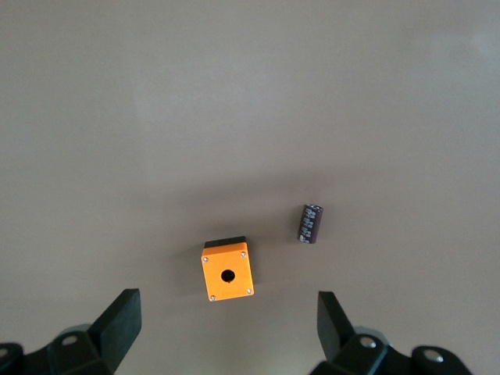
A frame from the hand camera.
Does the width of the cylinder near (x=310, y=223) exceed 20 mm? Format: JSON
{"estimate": true}
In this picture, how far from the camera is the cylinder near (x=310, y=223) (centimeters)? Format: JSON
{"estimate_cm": 50.3}
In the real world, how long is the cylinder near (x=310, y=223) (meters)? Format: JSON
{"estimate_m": 0.066}
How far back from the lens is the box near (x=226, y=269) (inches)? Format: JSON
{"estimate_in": 18.9}
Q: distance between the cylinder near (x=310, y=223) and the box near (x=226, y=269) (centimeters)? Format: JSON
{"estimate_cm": 15.6}
